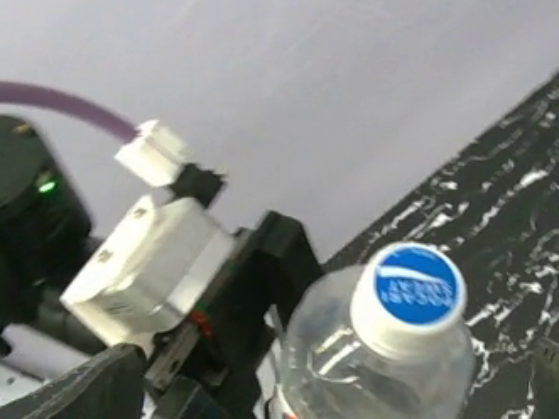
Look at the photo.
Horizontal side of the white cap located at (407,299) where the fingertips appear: left
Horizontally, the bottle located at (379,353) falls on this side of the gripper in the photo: right
